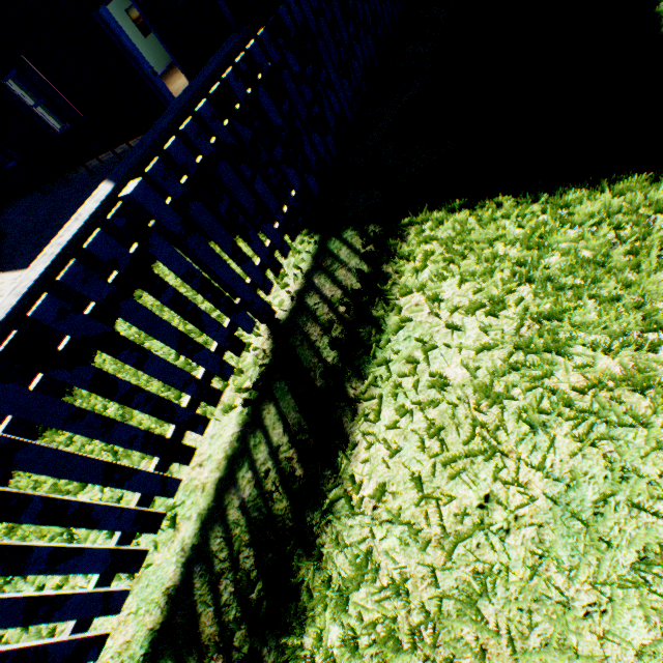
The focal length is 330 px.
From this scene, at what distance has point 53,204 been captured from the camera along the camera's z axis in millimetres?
10227

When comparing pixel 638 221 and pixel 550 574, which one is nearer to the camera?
pixel 550 574

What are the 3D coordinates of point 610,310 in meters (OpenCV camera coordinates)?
(1.42, -0.11, 1.69)

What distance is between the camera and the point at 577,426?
1542 mm

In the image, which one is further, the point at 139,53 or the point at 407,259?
the point at 139,53

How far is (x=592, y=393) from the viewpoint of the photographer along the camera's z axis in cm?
154

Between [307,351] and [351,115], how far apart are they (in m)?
3.04

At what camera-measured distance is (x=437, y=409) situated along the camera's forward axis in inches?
71.3

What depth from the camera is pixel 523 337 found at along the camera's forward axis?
6.13ft

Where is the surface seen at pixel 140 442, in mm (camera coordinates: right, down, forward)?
(-1131, 659, 1961)

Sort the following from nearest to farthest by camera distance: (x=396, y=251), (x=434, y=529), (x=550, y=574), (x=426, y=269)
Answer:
(x=550, y=574) < (x=434, y=529) < (x=426, y=269) < (x=396, y=251)

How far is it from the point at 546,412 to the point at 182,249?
7.63 feet

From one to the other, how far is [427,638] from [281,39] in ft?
13.6

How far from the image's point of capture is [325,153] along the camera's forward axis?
3467 millimetres

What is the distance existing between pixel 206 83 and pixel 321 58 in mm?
3405

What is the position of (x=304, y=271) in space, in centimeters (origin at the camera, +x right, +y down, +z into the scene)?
(-25, -55, 306)

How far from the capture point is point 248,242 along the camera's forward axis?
2611 millimetres

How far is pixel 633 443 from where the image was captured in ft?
4.69

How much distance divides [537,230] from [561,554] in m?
1.80

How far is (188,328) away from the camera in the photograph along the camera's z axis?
11.0ft

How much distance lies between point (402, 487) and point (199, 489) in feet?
4.75

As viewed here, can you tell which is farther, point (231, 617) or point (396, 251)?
point (396, 251)

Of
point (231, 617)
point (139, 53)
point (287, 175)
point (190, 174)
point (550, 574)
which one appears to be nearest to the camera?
point (550, 574)
